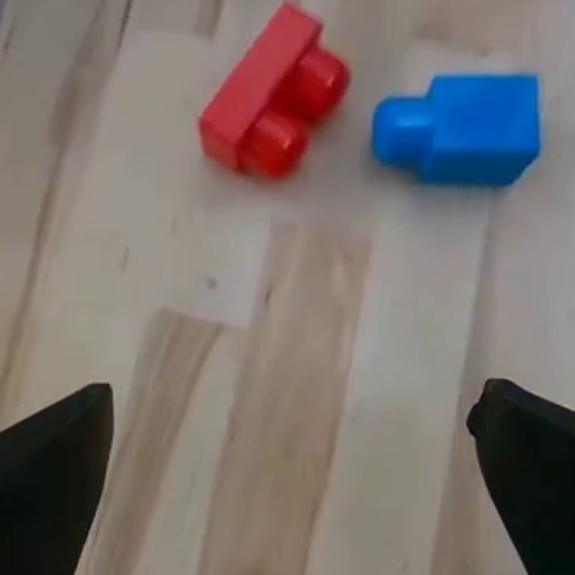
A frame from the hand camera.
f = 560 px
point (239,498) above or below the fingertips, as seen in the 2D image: below
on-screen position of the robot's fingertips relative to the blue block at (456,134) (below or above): below
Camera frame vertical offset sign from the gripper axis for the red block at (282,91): up
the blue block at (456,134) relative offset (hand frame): 2.7 inches right; 1.7 inches up; 4.7 inches forward
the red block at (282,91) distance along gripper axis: 5.6 inches
